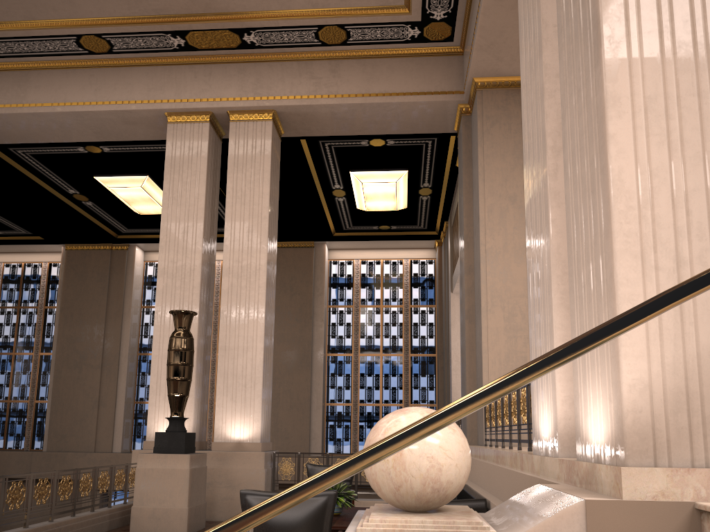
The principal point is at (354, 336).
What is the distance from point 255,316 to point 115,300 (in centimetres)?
892

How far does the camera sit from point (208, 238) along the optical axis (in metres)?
9.83

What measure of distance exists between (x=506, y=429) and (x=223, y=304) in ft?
14.9

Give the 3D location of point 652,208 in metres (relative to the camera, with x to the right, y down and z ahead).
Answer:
(1.25, -0.54, 2.57)

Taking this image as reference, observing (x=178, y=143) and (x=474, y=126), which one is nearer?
(x=474, y=126)

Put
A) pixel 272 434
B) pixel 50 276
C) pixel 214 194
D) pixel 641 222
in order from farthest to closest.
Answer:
pixel 50 276 > pixel 272 434 > pixel 214 194 > pixel 641 222

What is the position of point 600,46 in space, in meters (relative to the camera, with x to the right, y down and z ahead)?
(1.09, -1.29, 2.72)

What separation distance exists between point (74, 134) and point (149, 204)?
3.13 metres

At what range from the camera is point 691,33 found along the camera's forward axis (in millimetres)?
2683

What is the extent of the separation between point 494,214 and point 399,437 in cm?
722

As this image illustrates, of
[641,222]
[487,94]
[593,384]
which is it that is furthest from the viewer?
[487,94]

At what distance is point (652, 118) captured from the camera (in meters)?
2.63

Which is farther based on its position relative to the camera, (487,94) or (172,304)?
(172,304)

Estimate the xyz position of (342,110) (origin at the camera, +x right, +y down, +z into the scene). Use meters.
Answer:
(-0.19, -3.62, 9.78)

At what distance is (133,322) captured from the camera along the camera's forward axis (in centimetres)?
1673

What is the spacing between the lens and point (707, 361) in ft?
8.03

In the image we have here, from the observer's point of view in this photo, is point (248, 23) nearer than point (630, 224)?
No

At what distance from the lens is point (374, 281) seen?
16.8 metres

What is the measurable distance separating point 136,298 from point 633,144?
52.7 feet

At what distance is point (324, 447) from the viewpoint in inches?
636

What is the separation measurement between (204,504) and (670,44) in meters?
7.11

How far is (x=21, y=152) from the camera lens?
1176 centimetres

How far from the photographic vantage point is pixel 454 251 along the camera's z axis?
1372 centimetres
